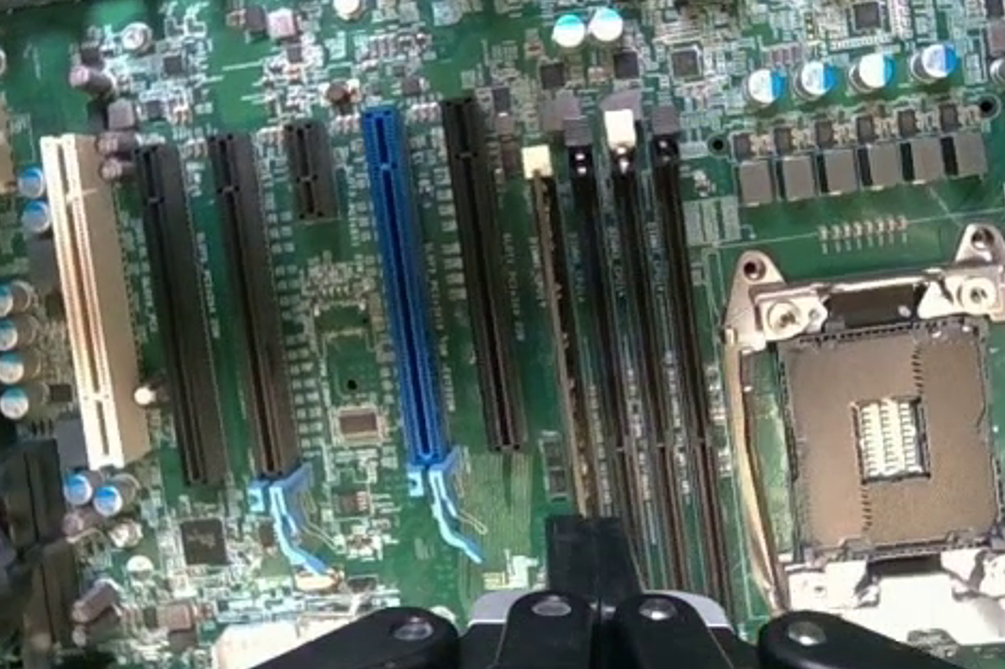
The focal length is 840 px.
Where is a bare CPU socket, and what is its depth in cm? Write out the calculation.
Pixel: (897, 439)
Edges: (879, 331), (904, 552)
Apparent size = √((904 − 879)² + (552 − 331)²) = 222 px
True size ≈ 5.7 cm
Depth = focal length × true size / apparent size = 840 × 5.7 / 222 = 21.6 cm
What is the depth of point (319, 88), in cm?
22.2
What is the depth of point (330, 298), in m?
0.224
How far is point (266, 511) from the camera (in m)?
0.226
